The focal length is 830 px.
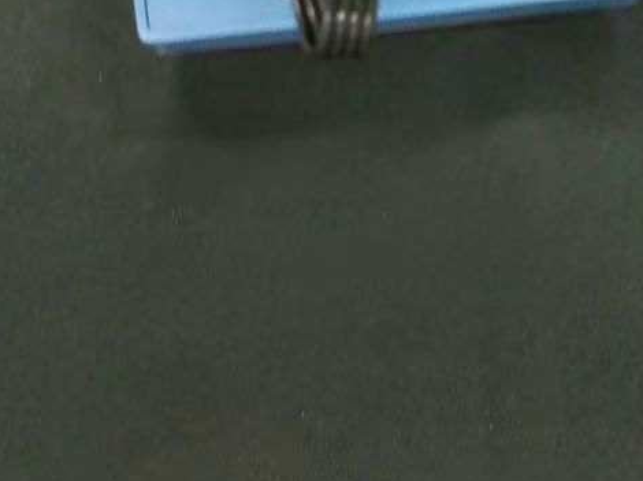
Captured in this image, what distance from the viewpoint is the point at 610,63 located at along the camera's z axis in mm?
280

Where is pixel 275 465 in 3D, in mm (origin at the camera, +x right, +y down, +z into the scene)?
(-14, 67, 246)

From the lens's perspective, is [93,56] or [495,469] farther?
[93,56]

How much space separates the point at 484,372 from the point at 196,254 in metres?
0.098

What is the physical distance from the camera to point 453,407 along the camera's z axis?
248 mm

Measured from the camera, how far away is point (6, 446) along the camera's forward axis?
10.03 inches

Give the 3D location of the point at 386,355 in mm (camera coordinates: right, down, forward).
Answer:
(20, 35, 254)

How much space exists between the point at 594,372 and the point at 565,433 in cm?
2.0

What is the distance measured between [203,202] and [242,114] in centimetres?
3.4

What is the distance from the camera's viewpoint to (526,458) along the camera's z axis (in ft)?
0.792

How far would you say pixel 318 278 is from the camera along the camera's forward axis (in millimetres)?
265

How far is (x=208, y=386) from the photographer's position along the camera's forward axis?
0.256 metres

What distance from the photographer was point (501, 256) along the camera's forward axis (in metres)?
0.262

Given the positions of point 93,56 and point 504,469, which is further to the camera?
point 93,56

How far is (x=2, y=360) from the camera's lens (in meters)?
0.264

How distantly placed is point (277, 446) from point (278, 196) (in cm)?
8.1

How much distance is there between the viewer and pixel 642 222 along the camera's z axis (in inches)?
10.32

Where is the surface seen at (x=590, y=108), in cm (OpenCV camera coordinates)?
(8.7, -4.3, 27.6)

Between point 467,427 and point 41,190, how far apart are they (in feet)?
0.523
